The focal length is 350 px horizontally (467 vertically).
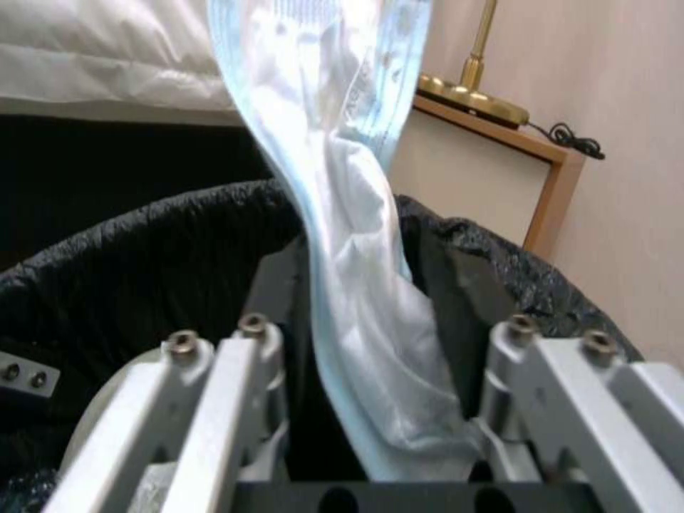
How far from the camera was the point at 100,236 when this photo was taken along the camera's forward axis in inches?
6.31

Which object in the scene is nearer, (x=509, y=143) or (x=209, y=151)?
(x=509, y=143)

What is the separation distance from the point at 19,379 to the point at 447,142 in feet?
1.745

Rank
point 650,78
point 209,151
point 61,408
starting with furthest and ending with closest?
point 650,78 > point 209,151 > point 61,408

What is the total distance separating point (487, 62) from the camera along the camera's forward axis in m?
0.883

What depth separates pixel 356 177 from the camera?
0.405 feet

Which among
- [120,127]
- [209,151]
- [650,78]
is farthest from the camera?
[650,78]

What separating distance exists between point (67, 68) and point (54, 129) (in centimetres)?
9.7

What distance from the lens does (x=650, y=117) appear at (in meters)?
0.696

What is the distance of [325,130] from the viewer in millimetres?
127

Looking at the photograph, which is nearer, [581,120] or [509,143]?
[509,143]

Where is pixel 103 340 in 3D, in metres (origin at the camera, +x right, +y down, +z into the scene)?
(-0.116, 0.030, 0.166)

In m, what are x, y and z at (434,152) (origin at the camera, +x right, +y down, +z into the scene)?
(0.148, -0.128, 0.563)

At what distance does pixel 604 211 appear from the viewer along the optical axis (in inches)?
29.68

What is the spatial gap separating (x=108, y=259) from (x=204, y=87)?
0.379m

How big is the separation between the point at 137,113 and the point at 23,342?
0.391m

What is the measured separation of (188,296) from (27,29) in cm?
32.7

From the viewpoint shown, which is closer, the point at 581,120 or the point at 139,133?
the point at 139,133

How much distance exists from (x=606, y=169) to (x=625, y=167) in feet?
0.105

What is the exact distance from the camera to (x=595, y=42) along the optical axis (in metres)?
0.742

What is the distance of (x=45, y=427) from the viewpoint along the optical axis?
0.149 meters

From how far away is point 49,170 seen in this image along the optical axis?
45.5 cm

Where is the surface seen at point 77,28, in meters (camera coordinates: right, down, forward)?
(-0.280, -0.182, 0.364)
